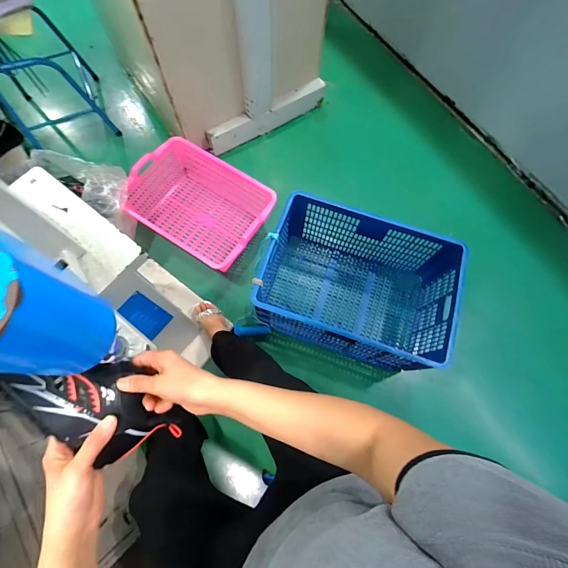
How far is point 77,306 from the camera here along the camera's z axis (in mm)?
326

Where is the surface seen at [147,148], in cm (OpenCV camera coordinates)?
(-58.6, -58.2, 138.4)

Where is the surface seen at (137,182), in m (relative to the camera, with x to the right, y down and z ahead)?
(-0.531, -0.369, 1.172)

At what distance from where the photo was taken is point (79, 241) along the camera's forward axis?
0.566 meters

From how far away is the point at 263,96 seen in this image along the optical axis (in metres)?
1.249

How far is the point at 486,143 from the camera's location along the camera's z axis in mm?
1216

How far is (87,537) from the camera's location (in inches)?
13.11

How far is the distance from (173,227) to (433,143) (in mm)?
1146

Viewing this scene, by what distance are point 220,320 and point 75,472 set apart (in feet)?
2.484

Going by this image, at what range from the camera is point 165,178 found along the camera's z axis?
1273 mm

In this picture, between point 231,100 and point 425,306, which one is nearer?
point 425,306

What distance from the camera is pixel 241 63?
1127 millimetres

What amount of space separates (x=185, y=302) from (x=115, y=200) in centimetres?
41.2

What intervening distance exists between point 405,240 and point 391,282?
0.197 metres

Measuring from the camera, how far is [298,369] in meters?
1.175

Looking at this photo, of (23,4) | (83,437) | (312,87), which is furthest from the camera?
(312,87)

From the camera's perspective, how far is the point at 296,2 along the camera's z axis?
1107mm

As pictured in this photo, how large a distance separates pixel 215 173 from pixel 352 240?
0.601m

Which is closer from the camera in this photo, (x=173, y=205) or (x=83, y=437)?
(x=83, y=437)

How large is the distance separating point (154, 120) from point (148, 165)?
345 mm

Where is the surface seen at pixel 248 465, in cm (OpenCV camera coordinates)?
(-11.3, 58.8, 104.2)

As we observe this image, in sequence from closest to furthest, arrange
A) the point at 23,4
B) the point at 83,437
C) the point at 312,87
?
the point at 83,437, the point at 23,4, the point at 312,87

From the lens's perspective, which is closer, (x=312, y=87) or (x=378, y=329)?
(x=378, y=329)
